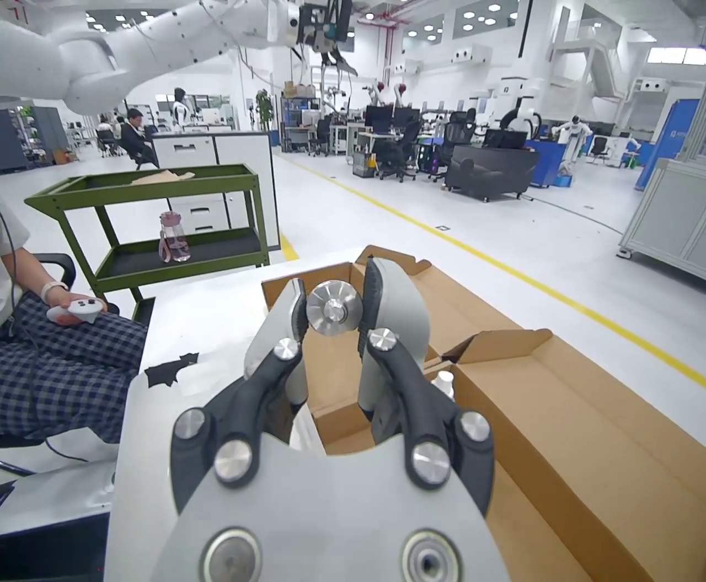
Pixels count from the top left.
[INFO] the round silver metal disc located at (333, 309) vs the spot at (332, 82) closest: the round silver metal disc located at (333, 309)
[INFO] the spot at (529, 141) minus the spot at (479, 222) depth: 0.71 m
[INFO] the spot at (303, 132) z distance from camera: 6.09 m
[INFO] the spot at (557, 98) camera depth: 4.93 m
[INFO] measured depth of the spot at (480, 53): 5.12 m
[INFO] distance from camera to the spot at (481, 450): 0.06 m
